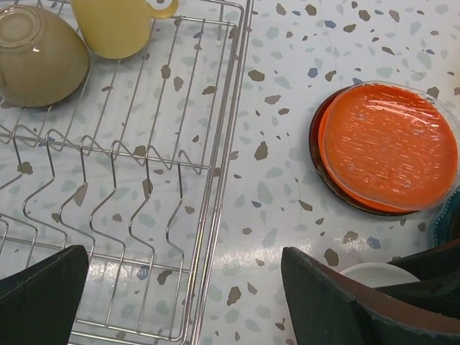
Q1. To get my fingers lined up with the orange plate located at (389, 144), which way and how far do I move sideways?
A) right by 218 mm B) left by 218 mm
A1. A

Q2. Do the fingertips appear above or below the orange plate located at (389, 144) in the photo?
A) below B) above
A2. A

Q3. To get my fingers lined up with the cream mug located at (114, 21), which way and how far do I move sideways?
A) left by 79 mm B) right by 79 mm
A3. A

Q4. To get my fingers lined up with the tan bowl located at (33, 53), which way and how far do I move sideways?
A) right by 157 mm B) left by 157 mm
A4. B

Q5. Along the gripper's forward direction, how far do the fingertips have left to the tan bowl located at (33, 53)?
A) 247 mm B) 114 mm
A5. A

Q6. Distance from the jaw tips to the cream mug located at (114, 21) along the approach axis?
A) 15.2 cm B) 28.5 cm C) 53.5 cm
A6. B

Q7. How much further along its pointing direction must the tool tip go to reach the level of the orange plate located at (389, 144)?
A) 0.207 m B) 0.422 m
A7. A

